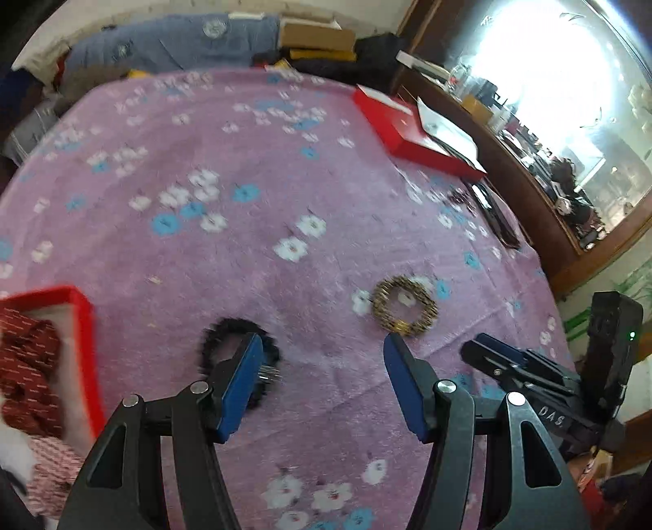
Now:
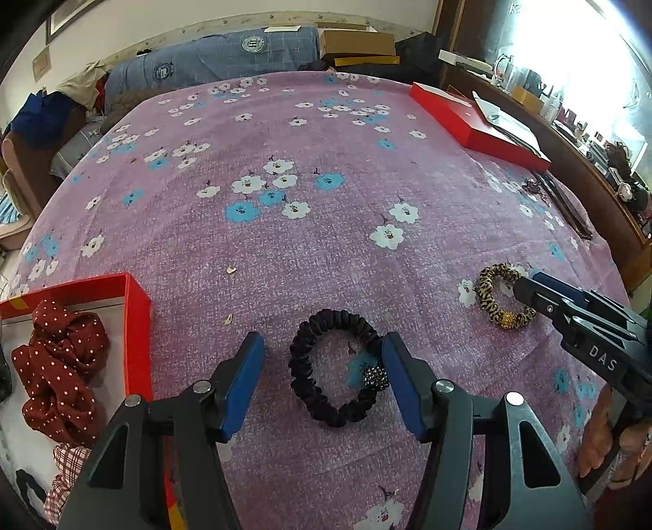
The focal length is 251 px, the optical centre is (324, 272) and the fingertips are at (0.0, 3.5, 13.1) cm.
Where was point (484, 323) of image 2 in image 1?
[376, 330]
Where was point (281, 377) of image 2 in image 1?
[190, 374]
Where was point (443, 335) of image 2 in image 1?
[332, 339]
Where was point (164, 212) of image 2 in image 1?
[101, 221]
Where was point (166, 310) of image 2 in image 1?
[103, 315]
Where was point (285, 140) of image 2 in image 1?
[213, 147]
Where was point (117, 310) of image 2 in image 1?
[66, 315]
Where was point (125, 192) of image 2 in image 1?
[68, 197]
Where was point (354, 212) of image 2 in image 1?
[263, 225]
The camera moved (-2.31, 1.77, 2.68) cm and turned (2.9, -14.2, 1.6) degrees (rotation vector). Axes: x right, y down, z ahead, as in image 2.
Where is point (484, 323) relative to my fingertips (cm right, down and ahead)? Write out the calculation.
In image 1: (376, 330)
Lens distortion: too large to triangulate
Depth ≈ 14.4 cm
Right of the camera ≈ 10.9 cm
Down from the camera ≈ 3.5 cm
Offset = (right, down, depth) - fingertips = (10.9, 3.5, 14.4) - (0.0, 3.5, 13.1) = (10.9, 0.0, 1.3) cm
Between the fingers? no
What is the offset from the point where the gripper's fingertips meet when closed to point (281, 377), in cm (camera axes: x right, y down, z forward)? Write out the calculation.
In image 1: (190, 374)
Lens distortion: too large to triangulate
Depth ≈ 11.7 cm
Right of the camera ≈ -2.2 cm
Down from the camera ≈ 5.3 cm
Offset = (right, down, depth) - fingertips = (-2.2, 5.3, 11.7) - (0.0, 3.5, 13.1) = (-2.2, 1.8, -1.4) cm
Between the fingers? maybe
